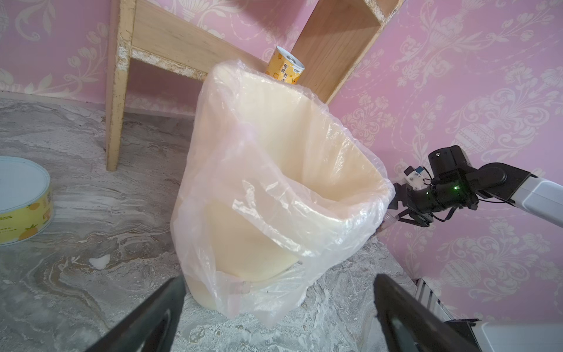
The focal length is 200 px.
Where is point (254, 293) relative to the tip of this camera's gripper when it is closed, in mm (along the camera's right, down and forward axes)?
(-23, 53, 86)

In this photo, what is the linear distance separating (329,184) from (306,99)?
134 mm

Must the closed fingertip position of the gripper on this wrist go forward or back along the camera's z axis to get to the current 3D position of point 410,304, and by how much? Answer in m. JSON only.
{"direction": "back", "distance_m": 0.022}

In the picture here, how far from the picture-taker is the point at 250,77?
0.250 meters

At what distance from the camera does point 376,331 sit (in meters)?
0.441

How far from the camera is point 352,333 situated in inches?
15.95

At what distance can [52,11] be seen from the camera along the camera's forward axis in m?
0.318

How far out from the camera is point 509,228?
55.2 centimetres

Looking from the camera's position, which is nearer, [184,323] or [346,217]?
[346,217]

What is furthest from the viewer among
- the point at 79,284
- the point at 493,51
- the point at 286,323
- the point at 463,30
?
the point at 463,30

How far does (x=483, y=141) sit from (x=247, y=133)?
2.469ft

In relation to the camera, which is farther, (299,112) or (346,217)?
(299,112)

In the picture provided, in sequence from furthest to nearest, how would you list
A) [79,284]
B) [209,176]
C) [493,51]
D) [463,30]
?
[463,30], [493,51], [79,284], [209,176]

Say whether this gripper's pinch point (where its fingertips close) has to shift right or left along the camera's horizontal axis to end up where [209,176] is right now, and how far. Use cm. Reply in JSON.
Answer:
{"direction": "left", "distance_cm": 5.1}

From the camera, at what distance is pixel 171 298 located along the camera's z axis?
8.4cm

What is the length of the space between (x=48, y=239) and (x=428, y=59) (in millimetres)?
974

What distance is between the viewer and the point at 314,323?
1.221 feet

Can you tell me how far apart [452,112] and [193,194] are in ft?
2.575

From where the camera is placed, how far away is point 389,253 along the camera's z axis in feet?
2.251

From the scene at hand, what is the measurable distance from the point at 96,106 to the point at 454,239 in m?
1.025

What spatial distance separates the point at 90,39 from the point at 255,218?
0.483m

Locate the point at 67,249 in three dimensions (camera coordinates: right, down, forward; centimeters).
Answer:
(-27.3, 9.2, 25.4)

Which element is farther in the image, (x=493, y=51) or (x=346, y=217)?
(x=493, y=51)

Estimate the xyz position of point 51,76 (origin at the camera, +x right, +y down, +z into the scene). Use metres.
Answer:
(-0.427, -0.169, 0.370)

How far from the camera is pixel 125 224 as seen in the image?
0.308 metres

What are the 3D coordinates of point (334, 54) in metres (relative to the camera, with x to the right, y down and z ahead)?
(0.127, -0.257, 0.457)

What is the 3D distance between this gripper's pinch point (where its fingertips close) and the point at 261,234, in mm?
56
